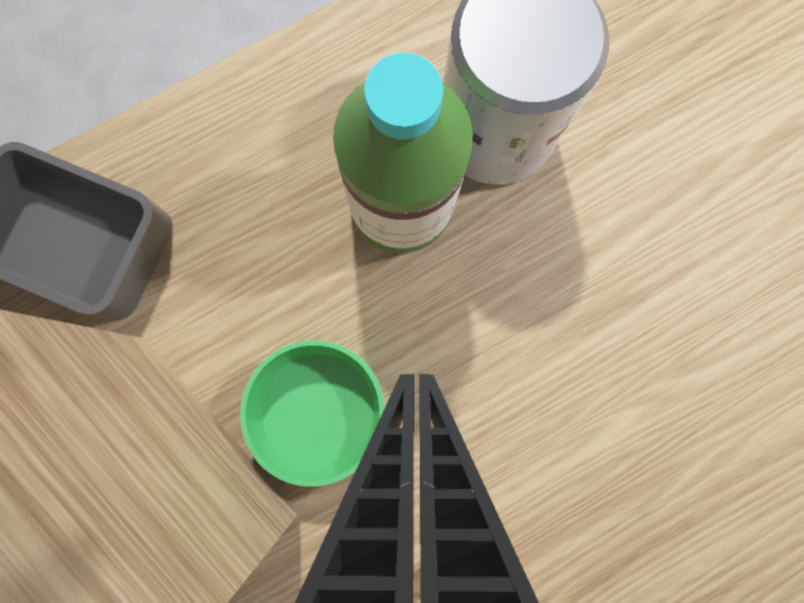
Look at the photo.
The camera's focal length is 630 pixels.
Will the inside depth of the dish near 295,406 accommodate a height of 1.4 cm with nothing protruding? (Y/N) Y
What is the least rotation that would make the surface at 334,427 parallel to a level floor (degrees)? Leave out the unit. 0
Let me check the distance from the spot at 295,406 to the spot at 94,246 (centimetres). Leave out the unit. 15.6
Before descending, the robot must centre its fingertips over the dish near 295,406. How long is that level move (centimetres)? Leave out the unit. 5.2
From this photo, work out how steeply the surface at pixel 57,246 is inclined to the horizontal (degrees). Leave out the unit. 0
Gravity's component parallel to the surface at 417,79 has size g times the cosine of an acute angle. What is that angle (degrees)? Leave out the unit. 90
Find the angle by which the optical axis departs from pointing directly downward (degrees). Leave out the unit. 8
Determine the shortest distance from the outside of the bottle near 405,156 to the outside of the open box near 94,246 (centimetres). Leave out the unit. 11.0
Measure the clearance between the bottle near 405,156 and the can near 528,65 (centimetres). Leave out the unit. 0.7
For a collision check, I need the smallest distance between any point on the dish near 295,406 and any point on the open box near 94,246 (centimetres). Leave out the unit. 8.8
